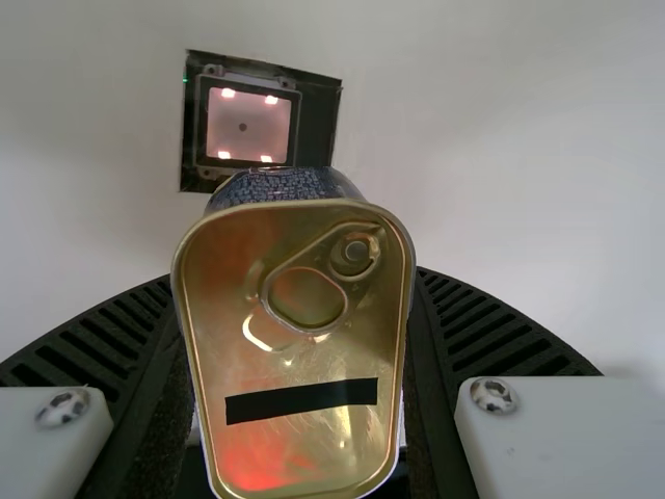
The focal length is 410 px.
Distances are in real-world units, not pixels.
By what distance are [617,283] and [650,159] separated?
0.090 meters

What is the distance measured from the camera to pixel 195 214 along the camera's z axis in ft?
0.609

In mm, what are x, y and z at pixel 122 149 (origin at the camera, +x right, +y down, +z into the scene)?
(-88, -39, 169)

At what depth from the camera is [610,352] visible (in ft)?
1.041

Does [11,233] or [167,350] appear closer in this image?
[167,350]

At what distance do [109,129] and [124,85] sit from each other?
0.019 metres

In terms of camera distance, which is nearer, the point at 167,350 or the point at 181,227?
the point at 167,350

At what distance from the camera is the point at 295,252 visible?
96mm

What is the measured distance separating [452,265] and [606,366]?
188 millimetres

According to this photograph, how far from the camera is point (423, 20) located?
0.194 meters

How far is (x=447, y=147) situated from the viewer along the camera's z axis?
0.714 ft

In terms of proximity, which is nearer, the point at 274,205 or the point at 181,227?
the point at 274,205

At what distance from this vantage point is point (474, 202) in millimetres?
233

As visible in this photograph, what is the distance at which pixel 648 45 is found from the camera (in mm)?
242

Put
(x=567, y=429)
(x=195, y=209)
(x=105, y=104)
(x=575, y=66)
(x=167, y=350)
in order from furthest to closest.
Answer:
(x=575, y=66), (x=195, y=209), (x=105, y=104), (x=167, y=350), (x=567, y=429)

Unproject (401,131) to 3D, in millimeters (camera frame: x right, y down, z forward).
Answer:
(35, -57, 206)

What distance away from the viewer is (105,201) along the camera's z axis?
6.77 inches

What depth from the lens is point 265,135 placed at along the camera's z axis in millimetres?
185

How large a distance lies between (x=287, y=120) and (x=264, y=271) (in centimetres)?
11.1

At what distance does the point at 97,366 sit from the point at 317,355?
0.164 ft

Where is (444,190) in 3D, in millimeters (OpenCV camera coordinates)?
(62, -29, 225)

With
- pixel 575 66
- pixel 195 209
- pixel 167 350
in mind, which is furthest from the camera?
pixel 575 66

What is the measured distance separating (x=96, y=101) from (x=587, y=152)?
0.884ft
